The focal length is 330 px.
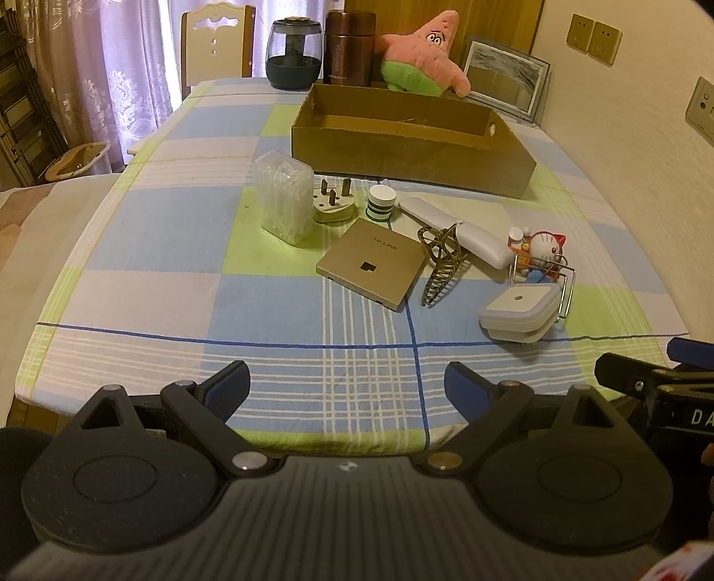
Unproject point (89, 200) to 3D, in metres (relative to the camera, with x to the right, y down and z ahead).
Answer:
(-0.776, -0.250, 0.756)

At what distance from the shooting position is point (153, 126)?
1.458 m

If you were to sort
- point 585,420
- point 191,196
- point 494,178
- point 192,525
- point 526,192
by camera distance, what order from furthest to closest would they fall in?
1. point 526,192
2. point 494,178
3. point 191,196
4. point 585,420
5. point 192,525

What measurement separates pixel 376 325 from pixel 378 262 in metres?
0.066

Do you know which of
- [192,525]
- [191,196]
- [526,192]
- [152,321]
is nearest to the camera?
[192,525]

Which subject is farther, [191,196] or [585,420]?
[191,196]

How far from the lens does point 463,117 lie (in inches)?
21.14

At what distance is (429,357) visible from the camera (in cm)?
26.5

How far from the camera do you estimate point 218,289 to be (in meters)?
0.289

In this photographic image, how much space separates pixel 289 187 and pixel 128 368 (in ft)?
0.683

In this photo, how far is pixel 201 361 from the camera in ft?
0.793

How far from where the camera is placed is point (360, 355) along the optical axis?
263 millimetres

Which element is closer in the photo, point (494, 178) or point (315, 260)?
point (315, 260)

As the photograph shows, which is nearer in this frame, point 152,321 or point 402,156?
point 152,321

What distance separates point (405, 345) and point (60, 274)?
377mm

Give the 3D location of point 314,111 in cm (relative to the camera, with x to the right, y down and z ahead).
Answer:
(-5.9, -30.9, 53.9)

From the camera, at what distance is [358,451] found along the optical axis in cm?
21.6

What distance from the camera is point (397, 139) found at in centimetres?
37.7

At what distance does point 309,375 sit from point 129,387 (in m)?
0.150

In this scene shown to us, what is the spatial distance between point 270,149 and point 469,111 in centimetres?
36.3

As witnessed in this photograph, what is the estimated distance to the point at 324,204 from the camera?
1.160 feet

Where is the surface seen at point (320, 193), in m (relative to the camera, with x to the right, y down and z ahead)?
(-0.031, -0.102, 0.365)

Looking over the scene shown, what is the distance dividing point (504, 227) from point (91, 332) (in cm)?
47.3
